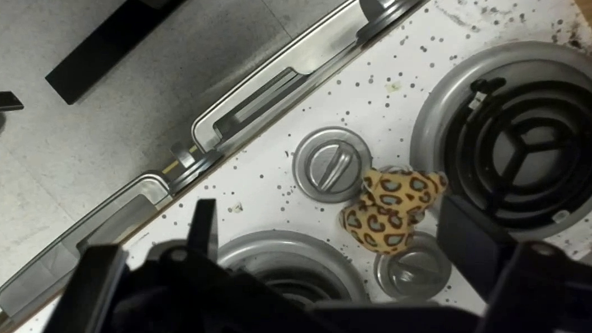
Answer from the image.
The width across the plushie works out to 4.5 centimetres.
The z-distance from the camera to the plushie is 25.5 centimetres.
